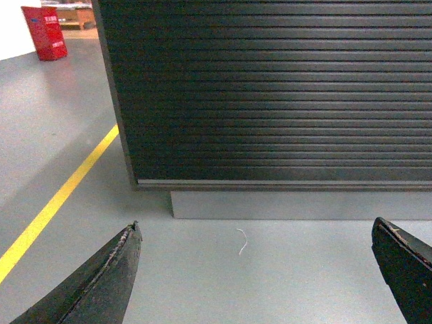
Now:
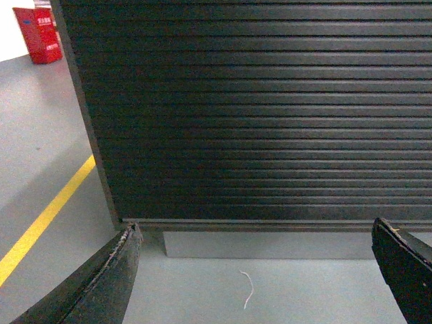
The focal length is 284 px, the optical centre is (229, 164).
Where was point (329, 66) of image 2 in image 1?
[306, 49]
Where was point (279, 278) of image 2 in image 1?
[270, 234]
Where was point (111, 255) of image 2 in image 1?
on the gripper
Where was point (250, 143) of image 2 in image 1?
[245, 113]
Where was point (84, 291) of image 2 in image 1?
on the gripper
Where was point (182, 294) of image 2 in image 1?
[188, 245]
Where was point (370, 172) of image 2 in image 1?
[343, 138]
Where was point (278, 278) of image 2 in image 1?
[270, 234]
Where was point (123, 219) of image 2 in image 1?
[139, 181]
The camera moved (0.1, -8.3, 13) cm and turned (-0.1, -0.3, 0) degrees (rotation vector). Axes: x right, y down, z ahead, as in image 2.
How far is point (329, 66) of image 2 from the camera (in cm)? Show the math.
Same point in image 1: (306, 49)
Lens distortion: small
With the camera's turn undone = (306, 49) rotated by (0.1, 0.3, 0) degrees = (308, 48)
Disparity in x = 308 − 329 = -21 px
Pixels from centre = 308 − 229 = 79 px
Depth = (focal length × move right − pixels from centre × move ahead) ÷ disparity = (284 × 0.1 − 79 × 13) ÷ (-21) = (28.4 − 1027) ÷ (-21) = -998.6 ÷ (-21) = 47.6 cm
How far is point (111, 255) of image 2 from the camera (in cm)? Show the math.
Same point in image 1: it moves with the camera, so can't triangulate
Estimated depth ≈ 8.0 cm
